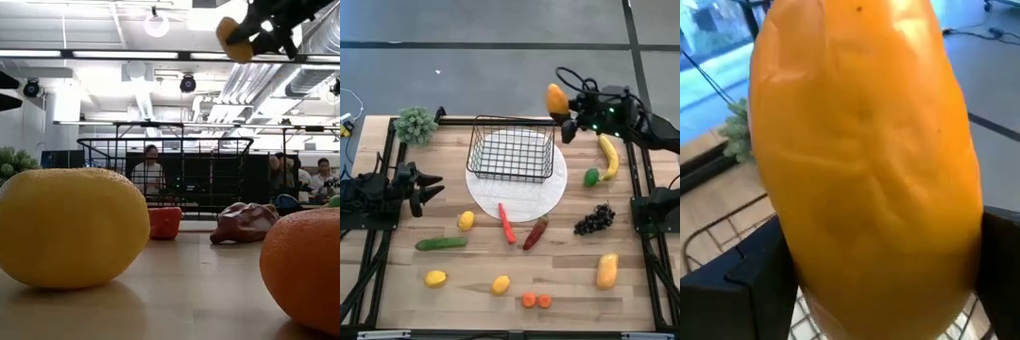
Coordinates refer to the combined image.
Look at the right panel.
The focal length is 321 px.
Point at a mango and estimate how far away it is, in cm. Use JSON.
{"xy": [865, 154], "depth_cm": 7.3}
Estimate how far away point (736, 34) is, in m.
3.397
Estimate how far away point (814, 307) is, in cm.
9.1
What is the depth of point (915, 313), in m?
0.086
